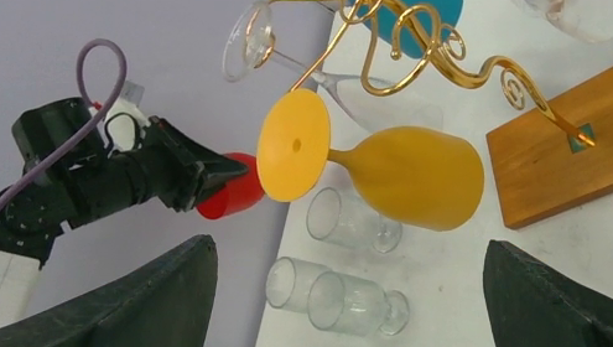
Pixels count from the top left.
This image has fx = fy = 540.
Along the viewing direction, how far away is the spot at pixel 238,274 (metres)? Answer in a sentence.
In this image, the depth of the spot at pixel 238,274 is roughly 0.906 m.
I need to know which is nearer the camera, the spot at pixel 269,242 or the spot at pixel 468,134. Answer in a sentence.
Checking the spot at pixel 269,242 against the spot at pixel 468,134, the one with less depth is the spot at pixel 468,134.
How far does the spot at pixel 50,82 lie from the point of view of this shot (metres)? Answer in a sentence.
The z-distance from the camera to the spot at pixel 50,82 is 0.747 m.
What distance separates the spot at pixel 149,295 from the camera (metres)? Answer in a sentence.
The camera sees the spot at pixel 149,295 at a depth of 0.103 m.
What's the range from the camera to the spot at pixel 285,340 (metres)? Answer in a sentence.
The z-distance from the camera to the spot at pixel 285,340 is 0.844 m.
